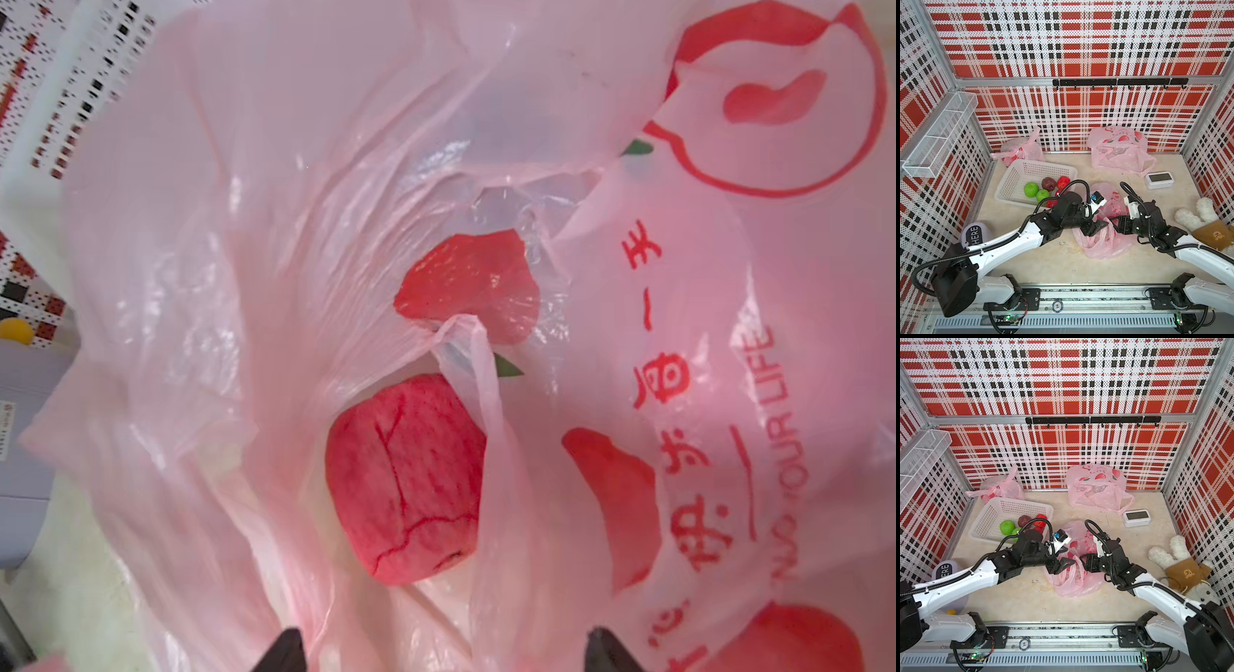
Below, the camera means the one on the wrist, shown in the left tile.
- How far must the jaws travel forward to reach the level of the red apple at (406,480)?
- Around 8.3 cm to go.
